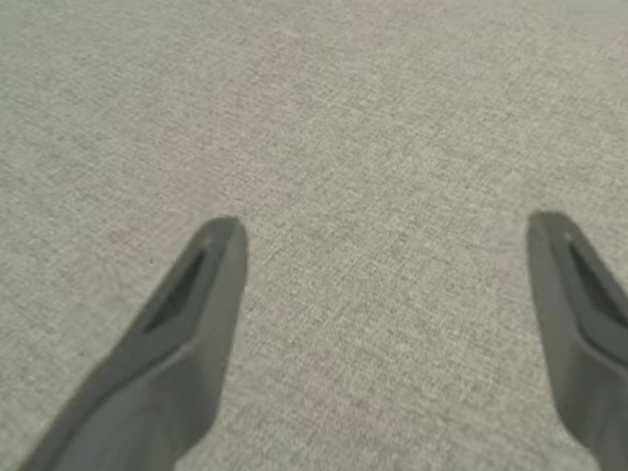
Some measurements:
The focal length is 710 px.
Relative to the camera, the spot at (445,166) sits at a depth of 219 mm.
The spot at (115,126) appears at a camera distance of 252 mm.
Along the camera's viewing axis, the spot at (287,401) is 165 mm out.
The spot at (506,98) lies at roughly 245 mm from the camera.
The spot at (36,110) lies at a distance from the spot at (84,29) of about 63 mm.
The distance from the camera to the spot at (36,110) is 266 mm.
Comparing how far the spot at (494,205) and the spot at (84,29) are from the camera, the nearer is the spot at (494,205).
